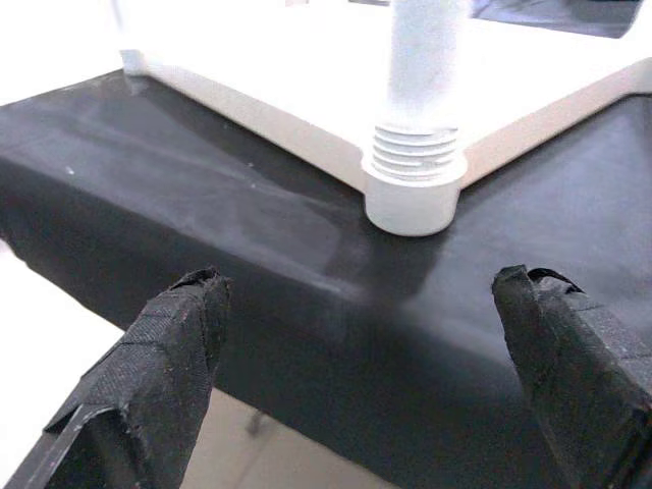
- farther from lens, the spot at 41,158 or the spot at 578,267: spot at 41,158
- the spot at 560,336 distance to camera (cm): 7.5
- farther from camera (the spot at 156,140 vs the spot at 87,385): spot at 156,140
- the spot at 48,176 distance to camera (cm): 26.5
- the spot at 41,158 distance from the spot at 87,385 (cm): 28.4
